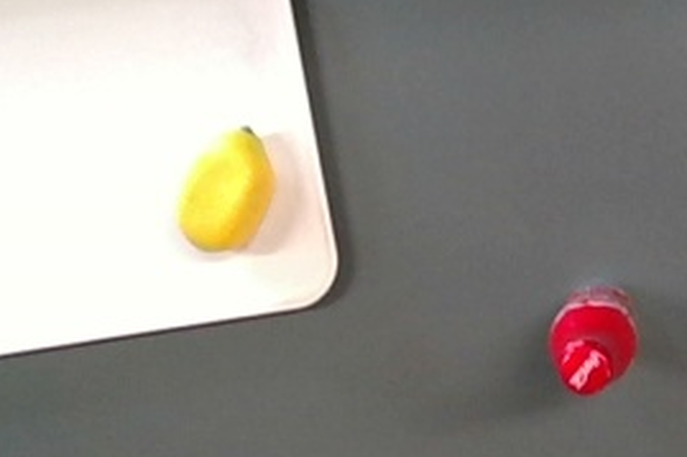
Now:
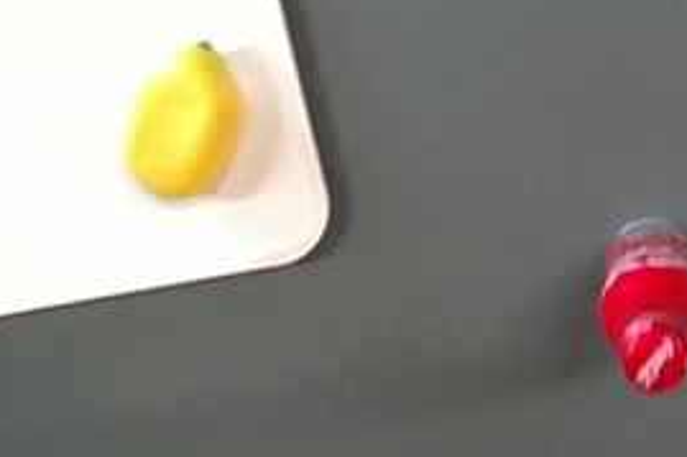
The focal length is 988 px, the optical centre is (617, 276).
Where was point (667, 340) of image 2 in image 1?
[595, 354]
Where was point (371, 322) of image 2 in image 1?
[367, 360]
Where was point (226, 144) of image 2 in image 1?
[258, 208]
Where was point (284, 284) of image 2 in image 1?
[297, 326]
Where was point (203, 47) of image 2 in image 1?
[245, 130]
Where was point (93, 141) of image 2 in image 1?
[148, 204]
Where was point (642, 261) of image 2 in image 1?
[584, 302]
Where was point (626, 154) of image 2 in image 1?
[581, 226]
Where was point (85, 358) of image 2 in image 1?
[126, 384]
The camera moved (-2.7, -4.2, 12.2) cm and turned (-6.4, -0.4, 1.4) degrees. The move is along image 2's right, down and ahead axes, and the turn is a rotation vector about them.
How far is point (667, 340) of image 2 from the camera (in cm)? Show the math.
Match in image 1: (595, 354)
Lens distortion: small
Without the rotation = (595, 354) rotated by (6.4, 0.4, -1.4) degrees = (603, 244)
Shift in y = 244 - 340 = -96 px
Pixels from centre = 244 - 276 = -32 px
Depth = (focal length * move down - pixels from centre * move ahead) / shift = (988 * (-4.2) - (-32) * 12.2) / (-96) = (-4149.6 - (-390.4)) / (-96) = -3759.2 / (-96) = 39.2 cm
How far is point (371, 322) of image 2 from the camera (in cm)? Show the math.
Match in image 1: (367, 360)
Lens distortion: small
Without the rotation = (367, 360) rotated by (6.4, 0.4, -1.4) degrees = (376, 255)
Shift in y = 255 - 322 = -67 px
Pixels from centre = 255 - 276 = -21 px
Depth = (focal length * move down - pixels from centre * move ahead) / shift = (988 * (-4.2) - (-21) * 12.2) / (-67) = (-4149.6 - (-256.2)) / (-67) = -3893.4 / (-67) = 58.1 cm
